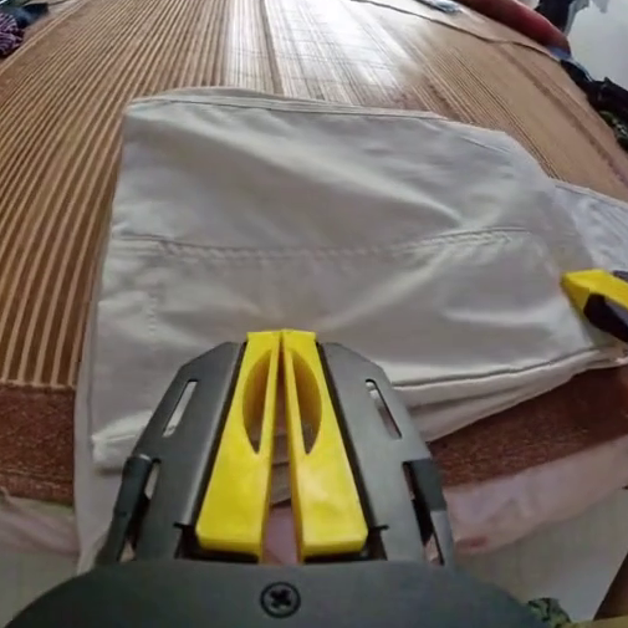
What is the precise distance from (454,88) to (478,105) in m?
0.06

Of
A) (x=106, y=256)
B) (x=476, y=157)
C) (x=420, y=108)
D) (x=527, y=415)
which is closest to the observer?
(x=106, y=256)

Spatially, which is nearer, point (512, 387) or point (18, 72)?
point (512, 387)

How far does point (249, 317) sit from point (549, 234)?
309 mm

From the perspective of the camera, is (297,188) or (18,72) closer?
(297,188)

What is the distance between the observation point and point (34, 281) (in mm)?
212

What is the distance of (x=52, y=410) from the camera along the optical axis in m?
0.17

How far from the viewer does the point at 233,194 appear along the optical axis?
256 millimetres

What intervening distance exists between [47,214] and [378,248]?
0.920 feet

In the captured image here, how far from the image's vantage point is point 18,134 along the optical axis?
29.2 centimetres

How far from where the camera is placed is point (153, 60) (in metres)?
0.43

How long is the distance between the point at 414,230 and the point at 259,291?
0.14 meters

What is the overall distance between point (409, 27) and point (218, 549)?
112.2cm

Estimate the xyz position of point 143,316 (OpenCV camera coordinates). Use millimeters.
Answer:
(-101, 1, 195)

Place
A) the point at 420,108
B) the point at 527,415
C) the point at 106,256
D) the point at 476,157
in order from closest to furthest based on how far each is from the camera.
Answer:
the point at 106,256
the point at 527,415
the point at 476,157
the point at 420,108

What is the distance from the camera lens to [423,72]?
574mm

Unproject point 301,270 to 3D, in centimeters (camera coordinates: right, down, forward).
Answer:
(-0.8, -3.0, 24.0)

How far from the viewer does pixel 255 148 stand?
28.2 cm

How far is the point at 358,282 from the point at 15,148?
0.40 m

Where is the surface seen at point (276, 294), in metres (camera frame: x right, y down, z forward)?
(-0.024, -0.013, 0.226)

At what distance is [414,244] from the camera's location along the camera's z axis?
0.898ft

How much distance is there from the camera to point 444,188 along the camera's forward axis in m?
0.31

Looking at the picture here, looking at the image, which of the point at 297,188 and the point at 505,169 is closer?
the point at 297,188
